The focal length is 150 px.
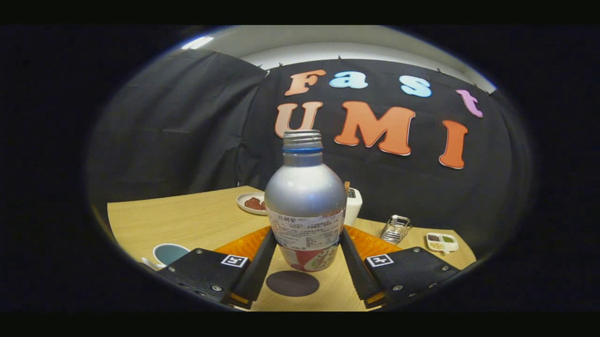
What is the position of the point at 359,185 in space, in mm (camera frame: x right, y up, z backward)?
(245, -54, -660)

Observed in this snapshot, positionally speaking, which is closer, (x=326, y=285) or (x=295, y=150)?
(x=295, y=150)

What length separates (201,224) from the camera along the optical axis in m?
0.321

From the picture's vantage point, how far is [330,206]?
9.4 centimetres

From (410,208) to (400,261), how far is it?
2.179 feet

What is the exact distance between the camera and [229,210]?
1.499ft

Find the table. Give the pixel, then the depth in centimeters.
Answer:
(187, 217), 32.5 centimeters

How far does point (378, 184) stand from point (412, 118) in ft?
1.301

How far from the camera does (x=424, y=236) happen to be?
42.7cm

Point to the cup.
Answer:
[168, 253]

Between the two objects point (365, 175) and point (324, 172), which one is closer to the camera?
point (324, 172)

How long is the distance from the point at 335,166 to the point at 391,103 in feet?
1.471

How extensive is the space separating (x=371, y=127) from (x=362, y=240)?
25.52 inches

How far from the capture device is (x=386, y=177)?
60.8 cm

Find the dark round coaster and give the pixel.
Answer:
(292, 283)

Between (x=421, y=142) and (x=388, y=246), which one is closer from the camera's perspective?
(x=388, y=246)

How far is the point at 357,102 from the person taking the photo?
0.628 m

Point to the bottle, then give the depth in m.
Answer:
[305,201], 0.088 m

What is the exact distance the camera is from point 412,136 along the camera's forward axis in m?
0.537

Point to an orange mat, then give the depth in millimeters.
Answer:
(375, 243), 95 millimeters

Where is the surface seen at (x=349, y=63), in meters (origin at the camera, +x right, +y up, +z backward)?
(0.248, 0.715, -0.612)

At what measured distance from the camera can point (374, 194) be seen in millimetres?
635
